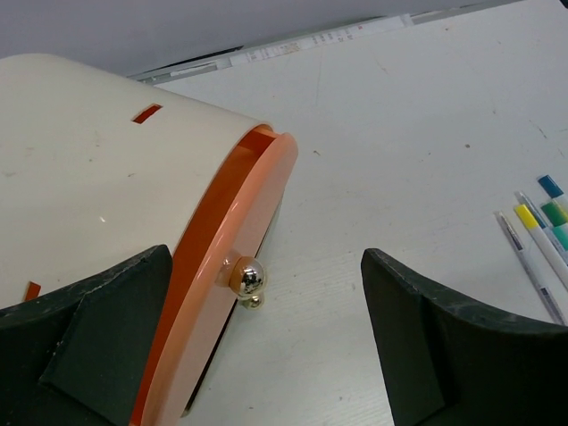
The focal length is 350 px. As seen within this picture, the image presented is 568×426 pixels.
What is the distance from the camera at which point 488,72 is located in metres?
0.517

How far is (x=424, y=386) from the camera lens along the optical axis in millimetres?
87

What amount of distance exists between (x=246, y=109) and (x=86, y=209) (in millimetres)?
347

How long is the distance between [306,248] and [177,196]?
0.268m

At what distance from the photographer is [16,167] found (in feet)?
0.565

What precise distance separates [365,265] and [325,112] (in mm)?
374

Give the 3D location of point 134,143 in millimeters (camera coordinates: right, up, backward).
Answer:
(-78, 36, -182)

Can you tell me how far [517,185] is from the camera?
45.7cm

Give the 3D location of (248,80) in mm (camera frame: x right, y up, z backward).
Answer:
(-50, 187, -497)

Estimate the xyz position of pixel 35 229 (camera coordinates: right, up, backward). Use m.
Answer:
(-0.119, -0.008, -0.163)

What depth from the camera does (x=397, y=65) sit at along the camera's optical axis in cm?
51.6

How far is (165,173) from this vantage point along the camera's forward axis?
0.173 metres

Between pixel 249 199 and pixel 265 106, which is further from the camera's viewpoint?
pixel 265 106

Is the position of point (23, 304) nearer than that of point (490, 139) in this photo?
Yes

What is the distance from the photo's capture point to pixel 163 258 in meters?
0.143

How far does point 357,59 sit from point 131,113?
1.358 feet

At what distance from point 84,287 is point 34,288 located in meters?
0.090

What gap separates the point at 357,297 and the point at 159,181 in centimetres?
29.5

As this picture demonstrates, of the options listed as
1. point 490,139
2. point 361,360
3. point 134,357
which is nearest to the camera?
point 134,357

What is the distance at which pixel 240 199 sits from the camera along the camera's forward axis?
0.190 meters

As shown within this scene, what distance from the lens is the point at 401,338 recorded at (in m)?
0.103

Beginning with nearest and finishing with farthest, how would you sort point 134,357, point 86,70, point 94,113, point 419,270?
point 134,357 → point 94,113 → point 86,70 → point 419,270

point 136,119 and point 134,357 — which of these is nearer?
point 134,357
